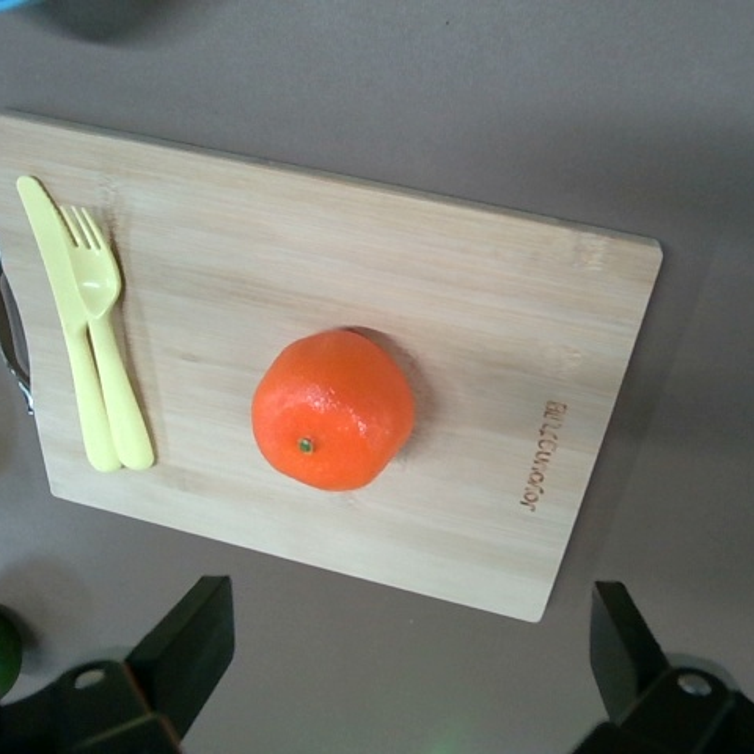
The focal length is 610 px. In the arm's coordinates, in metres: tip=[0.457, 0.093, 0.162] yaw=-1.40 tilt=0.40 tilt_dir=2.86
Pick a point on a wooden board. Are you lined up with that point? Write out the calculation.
Wooden board: at (506, 313)
Spot straight below the gripper: (485, 375)
Error right in the image ≈ 0.010 m
Error up in the image ≈ 0.033 m
Image right, in the arm's axes = (cos(yaw), sin(yaw)) = (cos(-1.40), sin(-1.40)) = (0.170, -0.985)
Image up, in the arm's axes = (-sin(yaw), cos(yaw)) = (0.985, 0.170)
Move = error right × image right + error up × image up = 0.010 × (0.170, -0.985) + 0.033 × (0.985, 0.170) = (0.034, -0.004) m
New position = tip + move = (0.457, 0.093) + (0.034, -0.004) = (0.491, 0.089) m
Distance to move = √(0.034² + (-0.004)²) = 0.034 m
Lined up (within 0.02 m)? 0.034 ≥ 0.02, so no
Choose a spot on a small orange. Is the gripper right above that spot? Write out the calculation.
Small orange: at (332, 409)
Spot straight below the gripper: (485, 375)
Error right in the image ≈ -0.060 m
Error up in the image ≈ 0.003 m
Image right, in the arm's axes = (cos(yaw), sin(yaw)) = (cos(-1.40), sin(-1.40)) = (0.170, -0.985)
Image up, in the arm's axes = (-sin(yaw), cos(yaw)) = (0.985, 0.170)
Move = error right × image right + error up × image up = -0.060 × (0.170, -0.985) + 0.003 × (0.985, 0.170) = (-0.007, 0.060) m
New position = tip + move = (0.457, 0.093) + (-0.007, 0.060) = (0.450, 0.153) m
Distance to move = √((-0.007)² + 0.060²) = 0.060 m
Lined up (within 0.02 m)? 0.060 ≥ 0.02, so no
